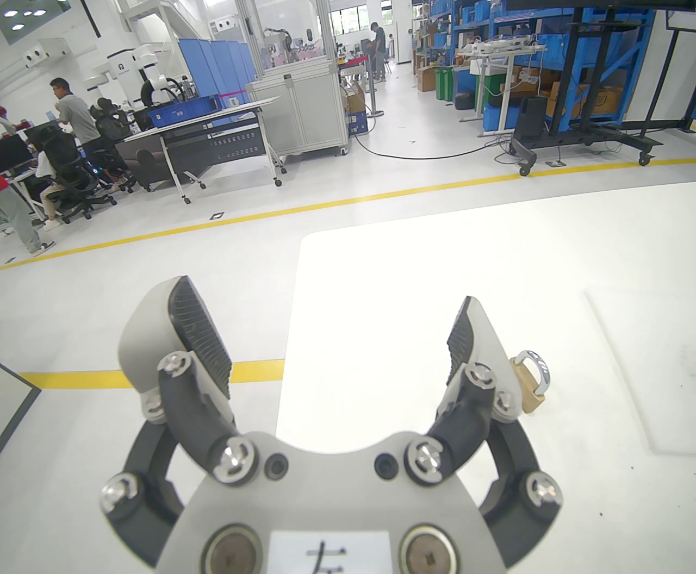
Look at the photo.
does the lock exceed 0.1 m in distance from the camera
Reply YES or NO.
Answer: YES
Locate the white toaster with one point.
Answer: not found
